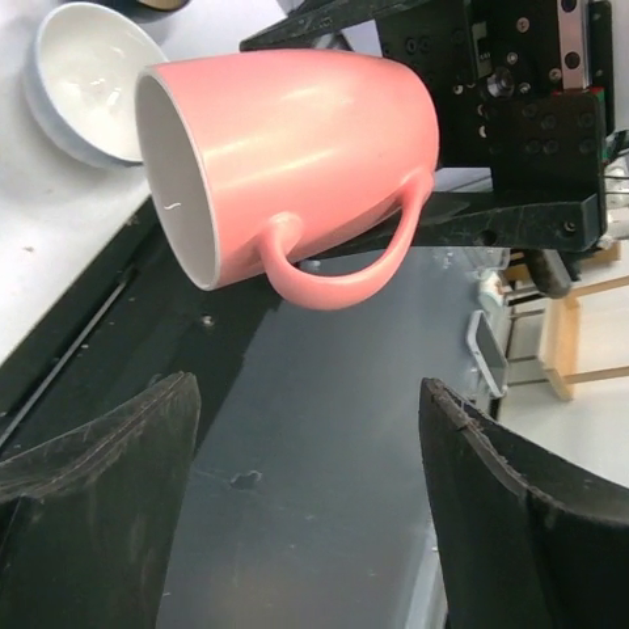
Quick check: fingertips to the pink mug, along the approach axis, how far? 8.4 centimetres in the pointing direction.
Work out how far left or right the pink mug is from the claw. Just about 0.8 centimetres to the left.
